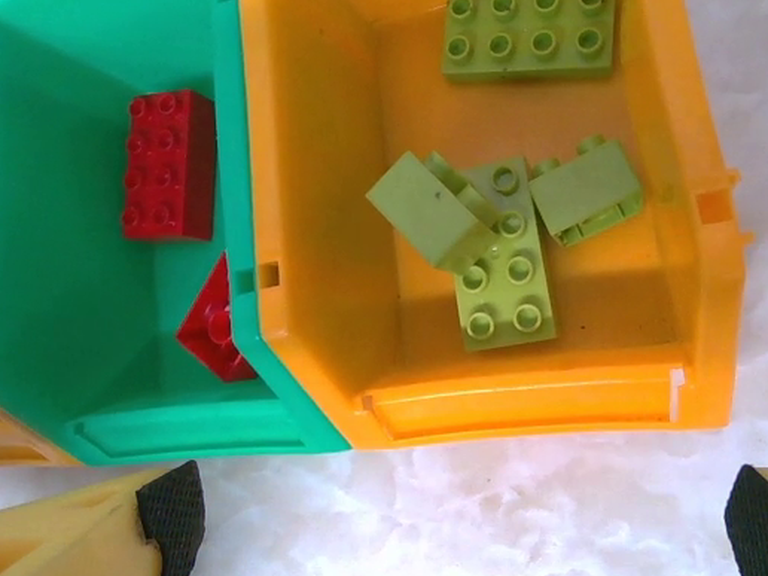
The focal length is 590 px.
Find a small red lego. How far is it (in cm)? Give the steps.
Location: (171, 143)
Edges: (167, 238), (173, 92)
Apparent size = √((173 − 167)² + (238 − 92)²) = 146 px
Real size ≈ 6.2 cm
Distance = focal length × real size ÷ apparent size = 590 × 6.2 ÷ 146 = 25.1 cm
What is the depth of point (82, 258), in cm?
23.5
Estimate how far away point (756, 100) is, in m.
0.201
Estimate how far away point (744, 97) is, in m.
0.202
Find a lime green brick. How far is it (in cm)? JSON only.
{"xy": [536, 32], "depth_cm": 21.0}
